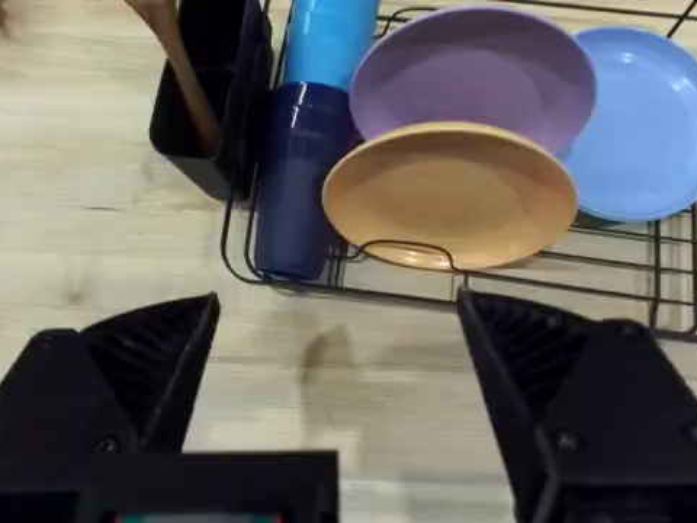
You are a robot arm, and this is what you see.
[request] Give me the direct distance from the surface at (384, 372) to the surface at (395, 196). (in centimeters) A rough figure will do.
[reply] I get 15 centimeters.
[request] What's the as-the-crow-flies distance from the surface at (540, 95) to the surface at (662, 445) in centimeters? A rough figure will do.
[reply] Close to 34 centimeters.
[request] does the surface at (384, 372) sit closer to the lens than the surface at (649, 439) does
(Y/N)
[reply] N.
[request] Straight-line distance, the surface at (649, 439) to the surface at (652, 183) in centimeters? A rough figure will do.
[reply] Close to 41 centimeters.
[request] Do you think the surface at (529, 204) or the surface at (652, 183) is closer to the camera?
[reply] Should be the surface at (529, 204).
